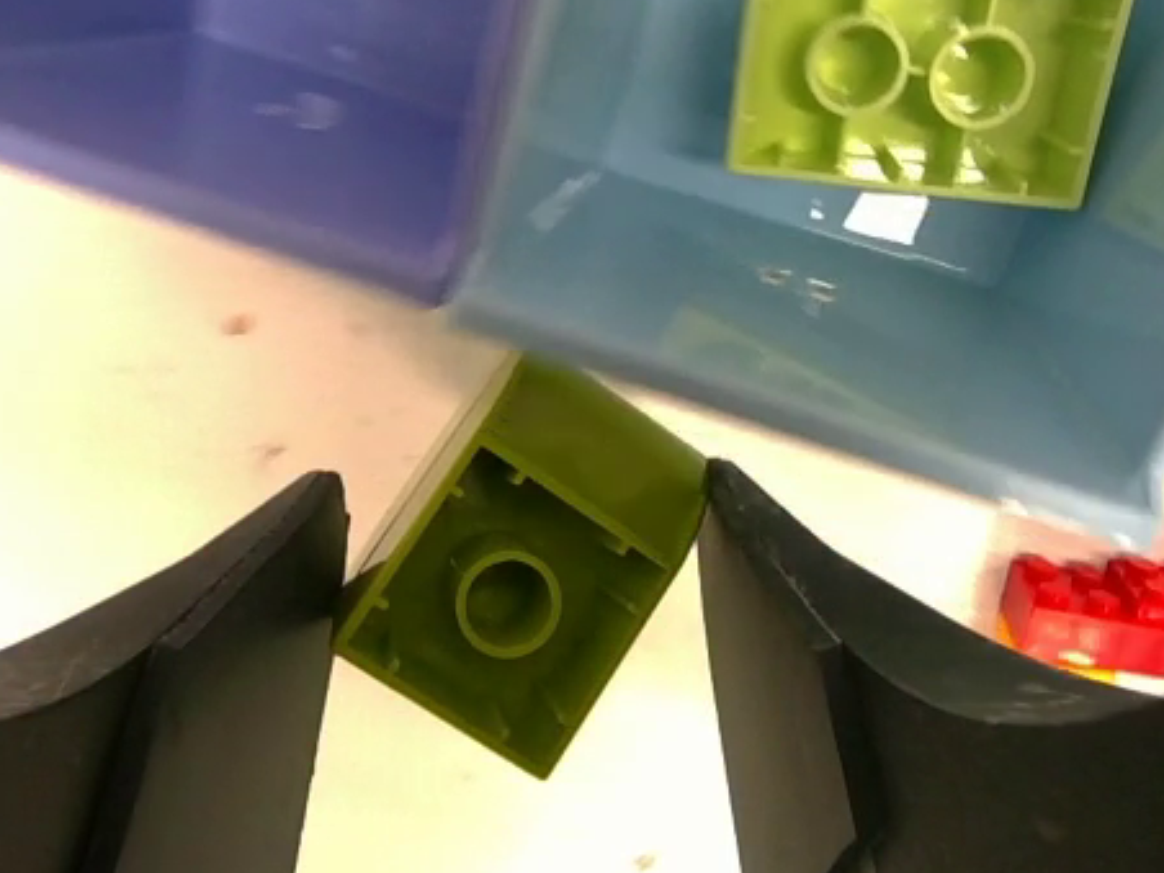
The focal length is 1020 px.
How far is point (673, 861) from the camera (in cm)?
21.8
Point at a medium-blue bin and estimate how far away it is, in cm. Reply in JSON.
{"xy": [1026, 356], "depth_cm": 12.9}
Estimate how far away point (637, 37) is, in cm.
15.9
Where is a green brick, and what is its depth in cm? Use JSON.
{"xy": [516, 575], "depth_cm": 13.1}
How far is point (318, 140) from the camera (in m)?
0.132
